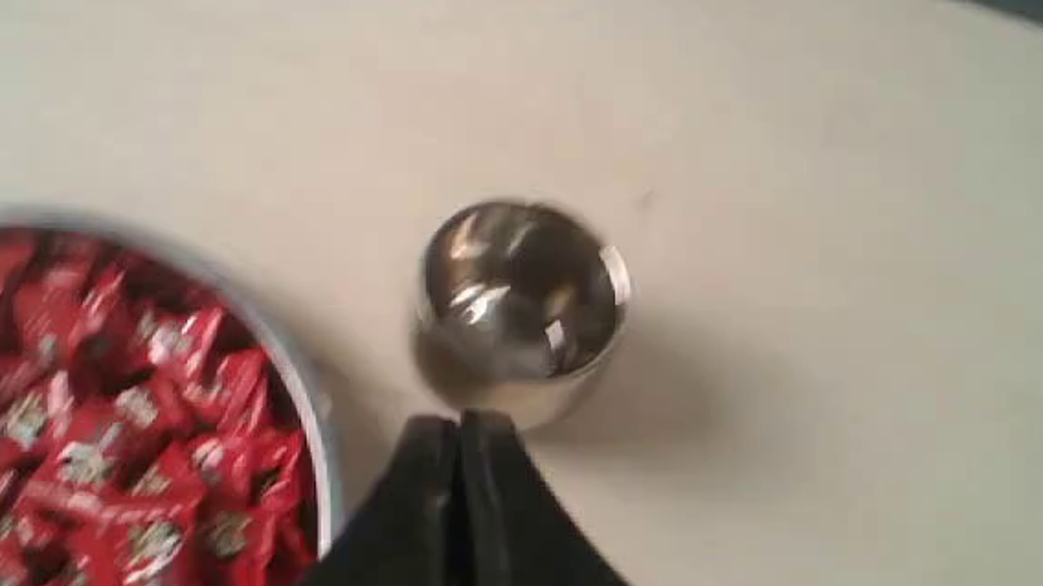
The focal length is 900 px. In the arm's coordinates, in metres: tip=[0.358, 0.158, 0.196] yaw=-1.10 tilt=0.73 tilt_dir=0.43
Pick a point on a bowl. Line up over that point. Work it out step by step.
Bowl: at (526, 293)
Going straight down, the gripper lands at: (423, 551)
Gap right in the picture ≈ 0.035 m
Gap up in the picture ≈ 0.091 m
Picture right, in the arm's axes = (cos(yaw), sin(yaw)) = (cos(-1.10), sin(-1.10)) = (0.454, -0.891)
Picture up, in the arm's axes = (-sin(yaw), cos(yaw)) = (0.891, 0.454)
Move = gap right × picture right + gap up × picture up = 0.035 × (0.454, -0.891) + 0.091 × (0.891, 0.454) = (0.097, 0.010) m
Goal = tip + move = (0.358, 0.158) + (0.097, 0.010) = (0.455, 0.168) m
Distance to move = √(0.097² + 0.010²) = 0.098 m
Lined up to begin with (within 0.02 m)? 0.098 ≥ 0.02, so no
